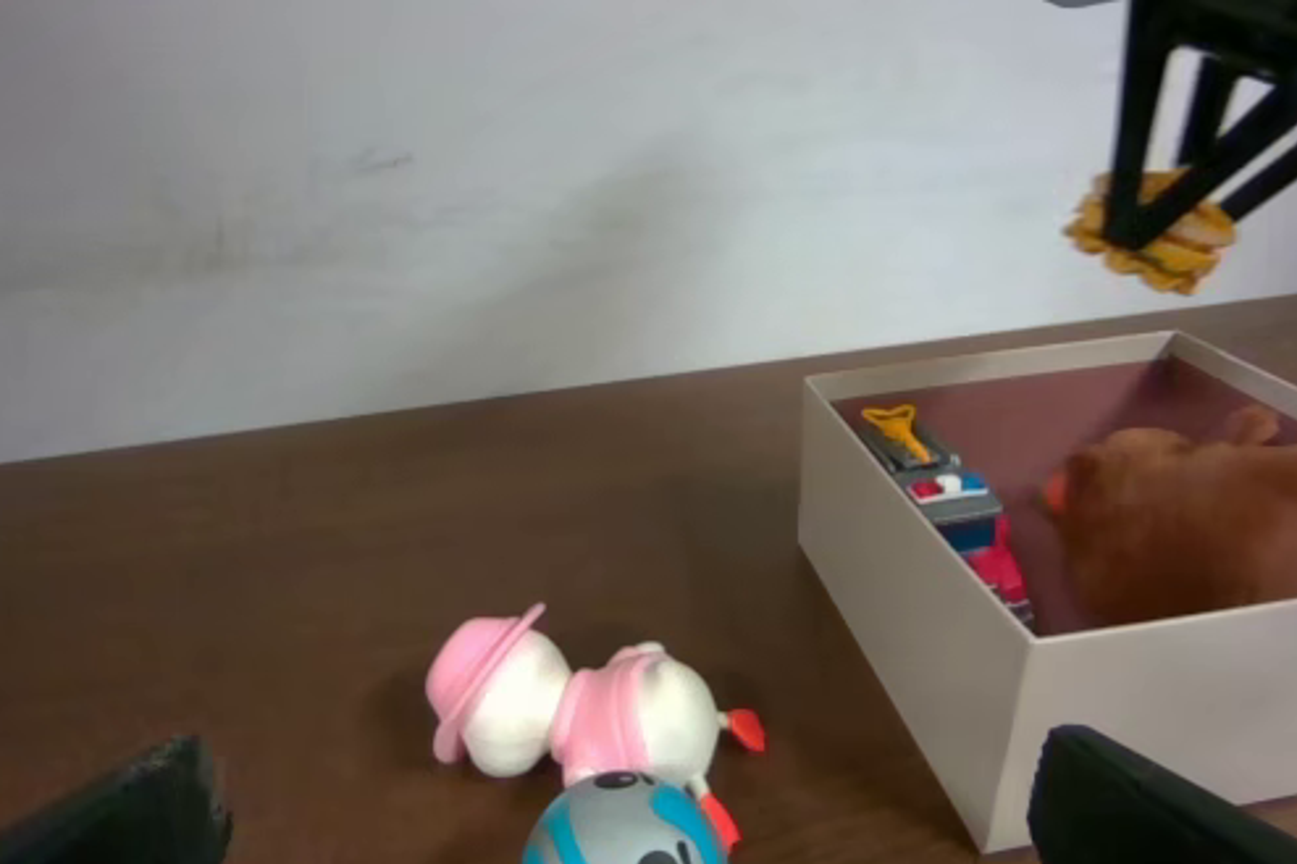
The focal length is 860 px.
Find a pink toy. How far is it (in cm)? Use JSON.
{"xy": [623, 718], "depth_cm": 28.4}
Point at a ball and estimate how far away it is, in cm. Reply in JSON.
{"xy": [623, 857], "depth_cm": 22.0}
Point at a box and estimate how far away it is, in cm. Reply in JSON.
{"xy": [1290, 697], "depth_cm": 25.6}
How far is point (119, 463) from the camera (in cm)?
57.5
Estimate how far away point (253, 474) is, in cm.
55.1
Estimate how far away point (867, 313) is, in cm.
65.6
